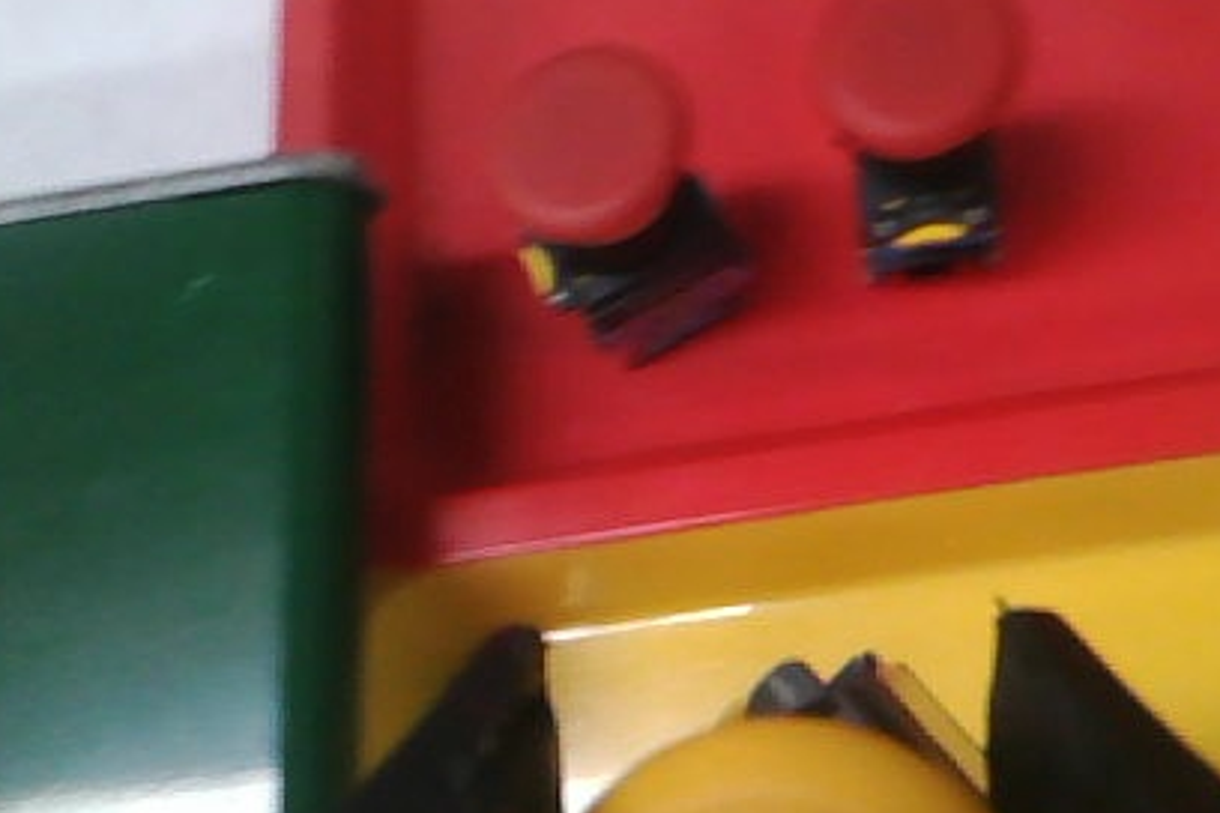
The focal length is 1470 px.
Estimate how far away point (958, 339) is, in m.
0.323
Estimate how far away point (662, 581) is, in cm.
30.5
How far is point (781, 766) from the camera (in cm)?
9.4
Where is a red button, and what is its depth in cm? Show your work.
Location: (922, 46)
Opposite edges: (821, 73), (1020, 44)
Size in the image = √((1020 - 821)² + (73 - 44)²) = 201 px
Actual size ≈ 3.6 cm
Distance = focal length × actual size / size in the image = 1470 × 3.6 / 201 = 26.3 cm
